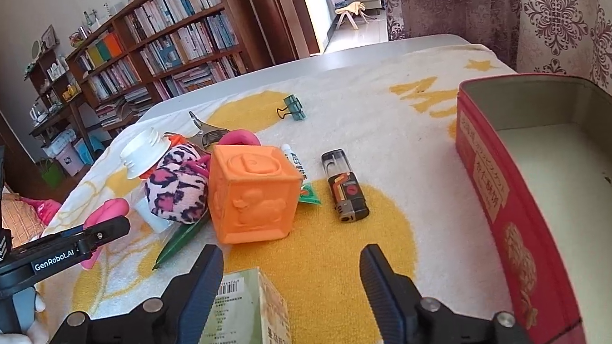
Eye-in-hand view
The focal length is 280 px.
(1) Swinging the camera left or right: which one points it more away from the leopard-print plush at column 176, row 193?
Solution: right
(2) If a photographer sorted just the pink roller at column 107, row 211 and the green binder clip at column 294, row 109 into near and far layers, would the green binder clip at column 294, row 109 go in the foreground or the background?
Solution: the background
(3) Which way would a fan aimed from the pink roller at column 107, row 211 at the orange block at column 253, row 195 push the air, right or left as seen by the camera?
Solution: right
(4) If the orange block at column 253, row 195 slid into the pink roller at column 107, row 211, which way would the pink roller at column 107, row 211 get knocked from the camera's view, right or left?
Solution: left
